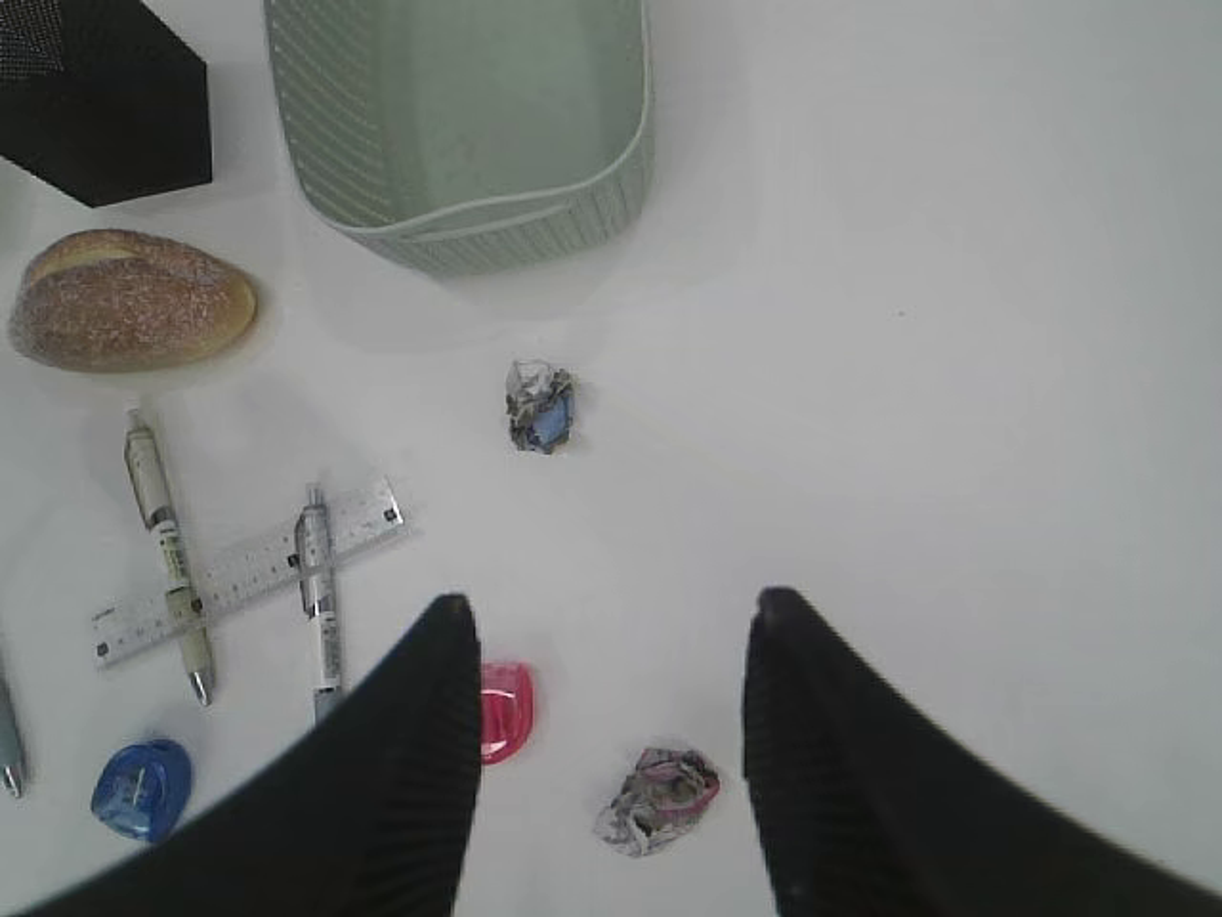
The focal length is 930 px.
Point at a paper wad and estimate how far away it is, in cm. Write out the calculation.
Location: (655, 797)
Edge pixels: (625, 852), (695, 752)
Span in pixels = √((695 − 625)² + (852 − 752)²) = 122 px
Real span ≈ 5.0 cm
Distance from the camera = focal length × real span / span in pixels = 930 × 5.0 / 122 = 38.1 cm
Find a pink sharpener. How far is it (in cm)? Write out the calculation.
Location: (505, 709)
Edge pixels: (508, 661), (508, 757)
Span in pixels = 757 − 661 = 96 px
Real span ≈ 3.9 cm
Distance from the camera = focal length × real span / span in pixels = 930 × 3.9 / 96 = 37.8 cm
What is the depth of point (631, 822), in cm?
38.5
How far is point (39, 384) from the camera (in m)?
0.489
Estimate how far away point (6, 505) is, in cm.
47.8
